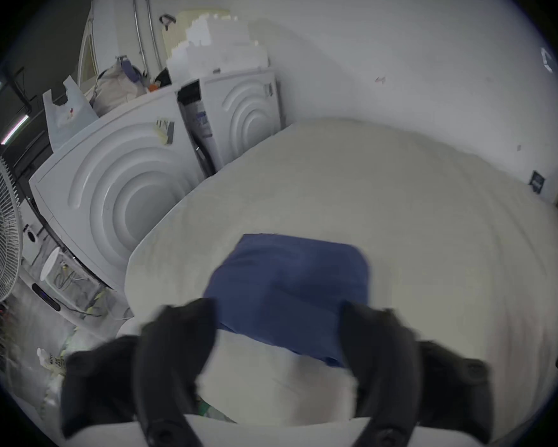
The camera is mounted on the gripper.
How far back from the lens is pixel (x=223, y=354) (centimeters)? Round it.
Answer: Roughly 21 centimeters.
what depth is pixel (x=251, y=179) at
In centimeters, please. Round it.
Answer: Pixel (x=251, y=179) sits about 51 centimeters away.
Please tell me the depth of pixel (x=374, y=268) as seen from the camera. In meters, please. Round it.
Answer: Its depth is about 0.27 meters.
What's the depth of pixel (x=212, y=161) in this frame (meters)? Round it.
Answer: I'd estimate 0.75 meters.
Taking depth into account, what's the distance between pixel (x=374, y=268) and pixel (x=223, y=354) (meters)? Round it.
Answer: The distance is about 0.27 meters.
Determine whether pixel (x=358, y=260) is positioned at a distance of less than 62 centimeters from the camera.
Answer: Yes
